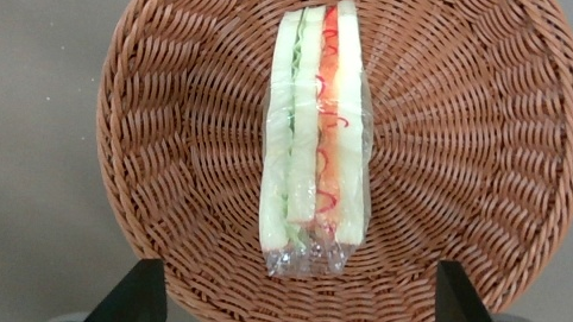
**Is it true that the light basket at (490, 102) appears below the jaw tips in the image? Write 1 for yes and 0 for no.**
0

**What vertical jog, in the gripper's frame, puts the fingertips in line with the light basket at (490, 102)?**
up: 3.9 centimetres

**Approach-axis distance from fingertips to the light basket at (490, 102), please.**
approximately 15.2 centimetres

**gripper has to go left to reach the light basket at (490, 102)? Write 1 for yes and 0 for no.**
0

